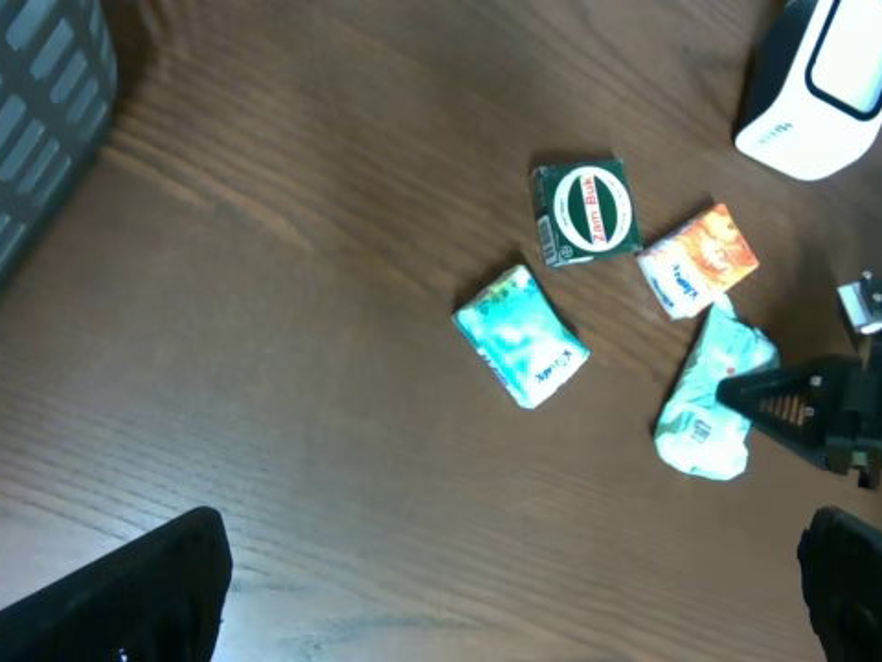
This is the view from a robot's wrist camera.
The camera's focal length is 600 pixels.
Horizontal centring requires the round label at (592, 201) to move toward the left.
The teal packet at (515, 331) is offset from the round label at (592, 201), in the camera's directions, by 51mm to the left, 86mm down and 33mm back.
